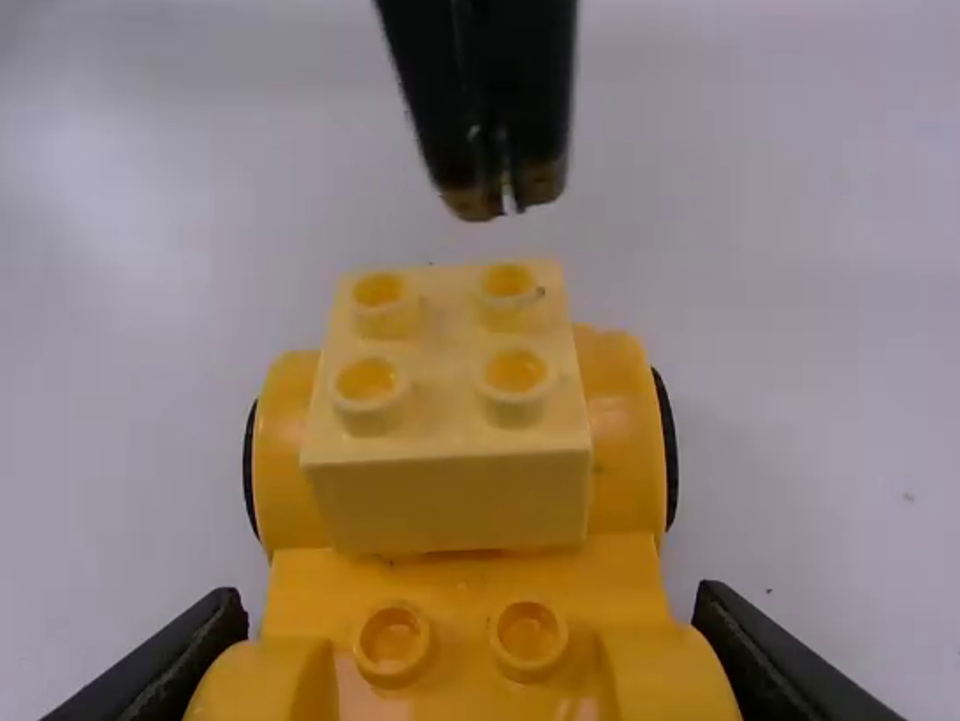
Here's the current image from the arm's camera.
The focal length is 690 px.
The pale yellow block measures 33 mm across.
